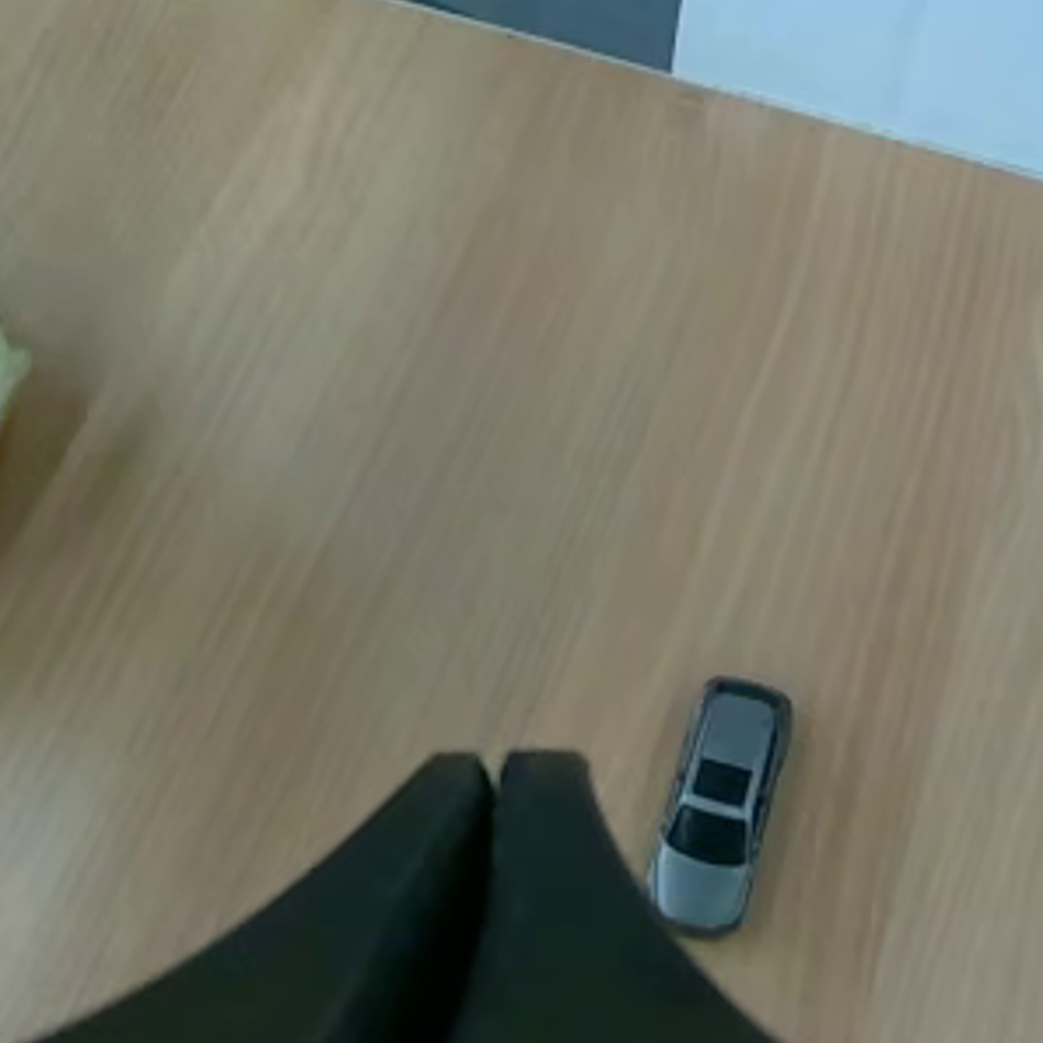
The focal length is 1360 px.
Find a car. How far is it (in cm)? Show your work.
Pixel: (736, 736)
Opposite edges: (671, 795), (769, 819)
Size in the image = √((769 - 671)² + (819 - 795)²) = 101 px
Real size ≈ 2.6 cm
Distance from the camera = focal length × real size / size in the image = 1360 × 2.6 / 101 = 35.0 cm
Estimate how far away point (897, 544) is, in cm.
40.4
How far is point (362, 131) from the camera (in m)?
0.468
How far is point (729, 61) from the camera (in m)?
0.477
